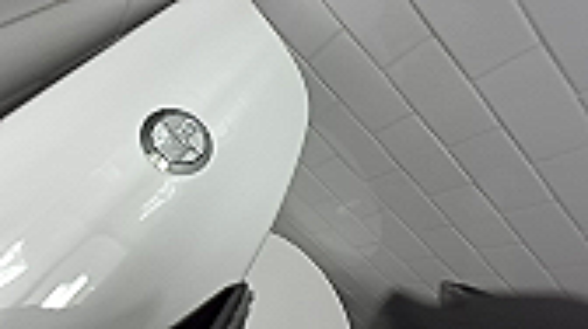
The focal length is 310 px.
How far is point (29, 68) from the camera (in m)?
0.229
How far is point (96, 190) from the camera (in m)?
0.211
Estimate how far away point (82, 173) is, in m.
0.211
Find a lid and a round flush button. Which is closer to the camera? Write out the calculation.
Lid: pixel (292, 292), depth ≈ 70.8 cm
Round flush button: pixel (176, 141), depth ≈ 25.7 cm
Depths: 25.7 < 70.8
Closer: round flush button
